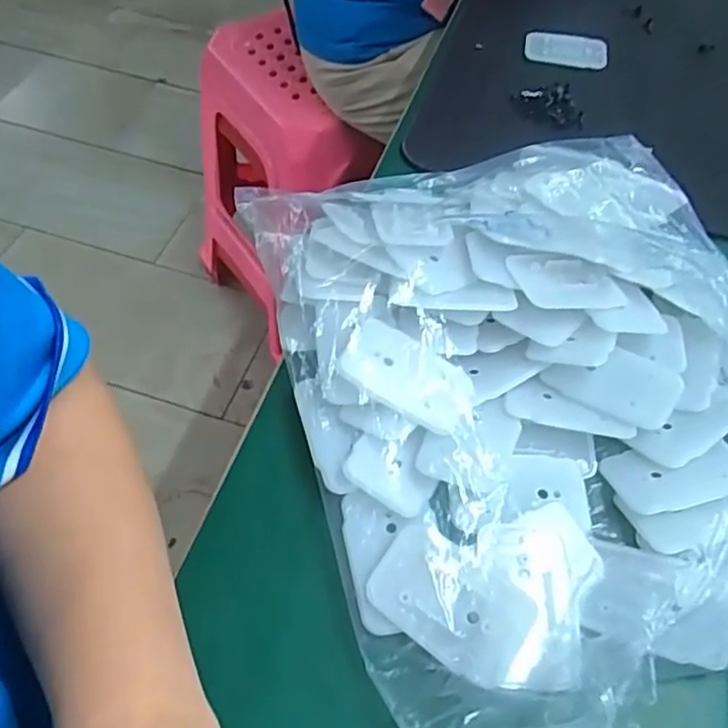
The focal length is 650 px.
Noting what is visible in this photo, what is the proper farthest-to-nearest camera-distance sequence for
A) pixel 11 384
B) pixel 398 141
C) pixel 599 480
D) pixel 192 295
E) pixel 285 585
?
pixel 192 295 → pixel 398 141 → pixel 599 480 → pixel 285 585 → pixel 11 384

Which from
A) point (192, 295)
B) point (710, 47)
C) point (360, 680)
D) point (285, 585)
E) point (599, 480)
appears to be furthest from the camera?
point (192, 295)

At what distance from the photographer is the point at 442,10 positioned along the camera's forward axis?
2.336 ft

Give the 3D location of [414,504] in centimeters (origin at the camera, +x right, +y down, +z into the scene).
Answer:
(2.5, 6.9, 31.9)

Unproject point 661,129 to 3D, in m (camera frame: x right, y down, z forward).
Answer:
(0.241, -0.190, 0.525)

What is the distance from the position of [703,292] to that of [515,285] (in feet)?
0.38

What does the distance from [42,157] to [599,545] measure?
60.13 inches

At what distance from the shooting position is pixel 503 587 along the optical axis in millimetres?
290

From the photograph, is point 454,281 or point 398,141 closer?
point 454,281

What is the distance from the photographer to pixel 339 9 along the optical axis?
0.74m

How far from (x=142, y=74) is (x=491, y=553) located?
1.79 meters

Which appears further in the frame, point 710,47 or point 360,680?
point 710,47

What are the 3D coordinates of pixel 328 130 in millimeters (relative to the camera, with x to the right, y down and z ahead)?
(-47, -308, 855)

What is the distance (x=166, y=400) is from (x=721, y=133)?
0.96 metres

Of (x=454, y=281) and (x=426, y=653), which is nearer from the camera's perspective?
(x=426, y=653)

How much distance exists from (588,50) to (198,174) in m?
1.19

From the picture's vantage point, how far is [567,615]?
292 mm

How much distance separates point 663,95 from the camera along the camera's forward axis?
21.17 inches

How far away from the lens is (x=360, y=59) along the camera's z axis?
2.485ft

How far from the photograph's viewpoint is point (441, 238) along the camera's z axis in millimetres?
363

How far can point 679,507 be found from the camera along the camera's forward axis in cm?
31.3

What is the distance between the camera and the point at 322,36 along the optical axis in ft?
2.52

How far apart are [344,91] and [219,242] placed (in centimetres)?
48.0
